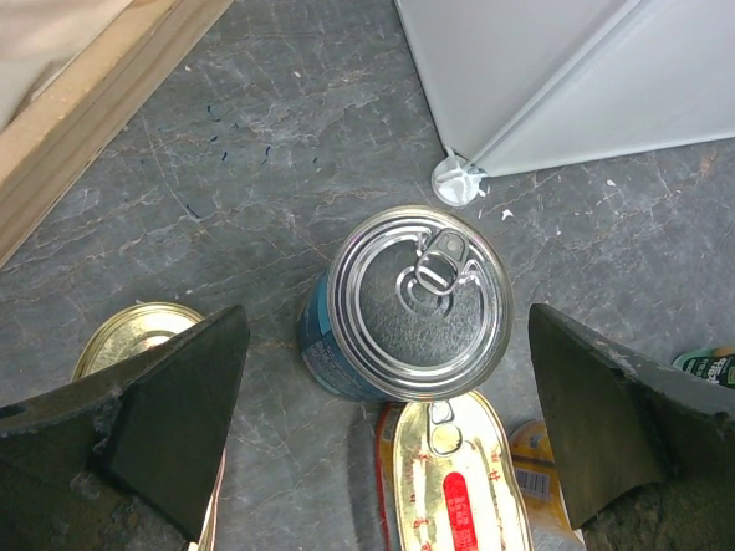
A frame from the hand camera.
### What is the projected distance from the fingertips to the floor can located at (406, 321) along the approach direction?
2.9 centimeters.

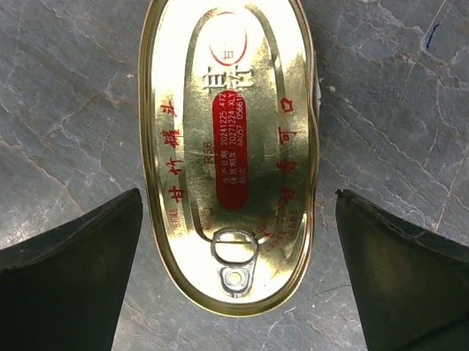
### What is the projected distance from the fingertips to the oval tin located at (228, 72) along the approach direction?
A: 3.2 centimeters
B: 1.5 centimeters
A

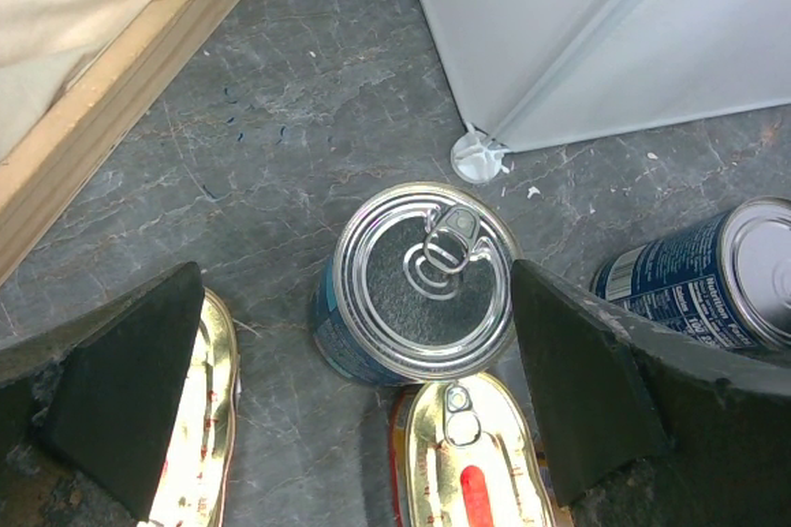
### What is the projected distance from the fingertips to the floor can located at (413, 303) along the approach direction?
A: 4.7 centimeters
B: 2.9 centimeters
B

